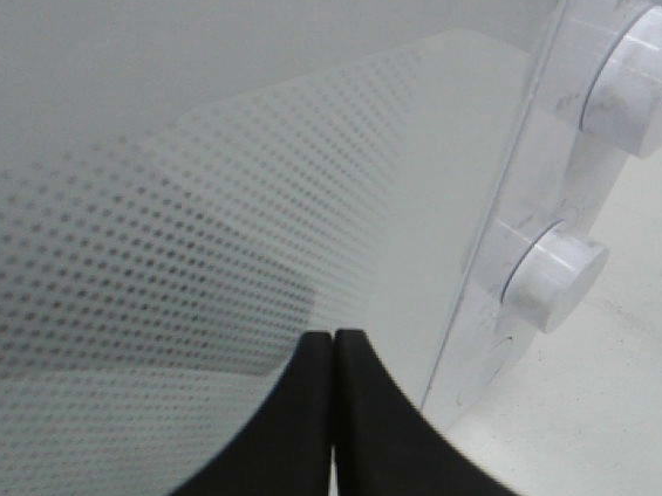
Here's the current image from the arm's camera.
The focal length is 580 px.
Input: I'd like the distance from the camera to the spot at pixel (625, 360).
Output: approx. 13.8 inches
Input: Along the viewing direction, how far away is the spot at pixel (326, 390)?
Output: approx. 3.7 inches
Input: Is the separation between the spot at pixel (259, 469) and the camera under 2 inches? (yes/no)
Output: no
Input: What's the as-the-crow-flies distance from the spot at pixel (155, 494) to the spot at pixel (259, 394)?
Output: approx. 1.2 inches
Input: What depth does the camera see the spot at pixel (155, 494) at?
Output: approx. 5.0 inches
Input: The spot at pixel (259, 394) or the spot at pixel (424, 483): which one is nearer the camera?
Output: the spot at pixel (424, 483)
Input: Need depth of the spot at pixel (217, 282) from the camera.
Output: approx. 4.3 inches
